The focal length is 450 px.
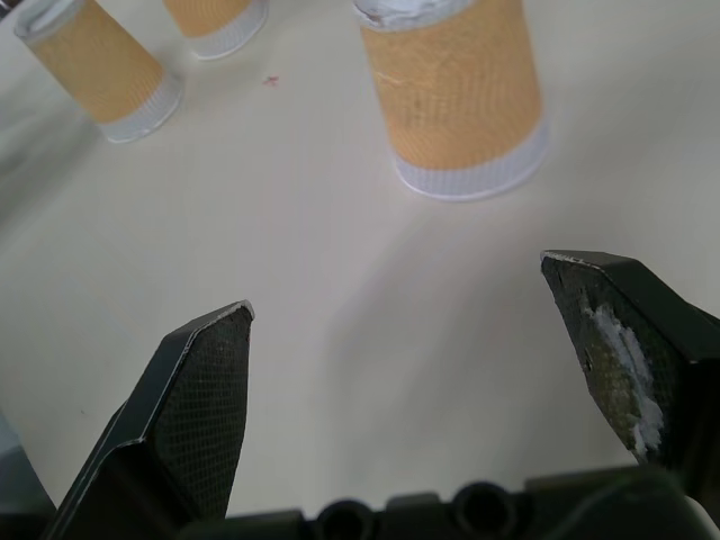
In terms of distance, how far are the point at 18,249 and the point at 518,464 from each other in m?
0.30

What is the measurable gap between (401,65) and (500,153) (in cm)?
5.4

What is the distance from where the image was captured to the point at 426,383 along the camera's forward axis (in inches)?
6.12

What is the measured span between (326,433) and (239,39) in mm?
291

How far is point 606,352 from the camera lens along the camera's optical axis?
0.08 m

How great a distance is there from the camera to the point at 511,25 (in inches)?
5.75

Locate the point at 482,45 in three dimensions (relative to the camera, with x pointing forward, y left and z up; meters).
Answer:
(0.143, -0.042, 0.073)

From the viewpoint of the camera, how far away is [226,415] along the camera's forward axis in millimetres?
82

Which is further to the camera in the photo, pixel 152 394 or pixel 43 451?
pixel 43 451

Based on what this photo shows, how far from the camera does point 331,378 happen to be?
0.17 m

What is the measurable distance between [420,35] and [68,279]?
0.727ft

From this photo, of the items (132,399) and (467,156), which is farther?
(467,156)

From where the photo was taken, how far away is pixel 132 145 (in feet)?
0.94

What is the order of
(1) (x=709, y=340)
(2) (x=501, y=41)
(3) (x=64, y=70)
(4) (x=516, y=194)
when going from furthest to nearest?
(3) (x=64, y=70)
(4) (x=516, y=194)
(2) (x=501, y=41)
(1) (x=709, y=340)

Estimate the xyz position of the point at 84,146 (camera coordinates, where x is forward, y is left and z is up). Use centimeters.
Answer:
(30.4, 18.7, 8.6)

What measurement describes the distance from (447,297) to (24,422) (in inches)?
7.87

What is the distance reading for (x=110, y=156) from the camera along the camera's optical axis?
0.29 meters

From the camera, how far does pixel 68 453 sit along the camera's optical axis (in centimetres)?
18.8

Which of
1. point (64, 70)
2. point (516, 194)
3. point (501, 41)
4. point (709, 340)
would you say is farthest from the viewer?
point (64, 70)

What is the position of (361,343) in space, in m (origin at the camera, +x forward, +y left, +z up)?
(0.171, -0.003, -0.028)

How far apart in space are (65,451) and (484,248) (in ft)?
0.65

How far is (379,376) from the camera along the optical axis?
0.16 m

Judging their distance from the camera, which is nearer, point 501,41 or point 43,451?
point 501,41
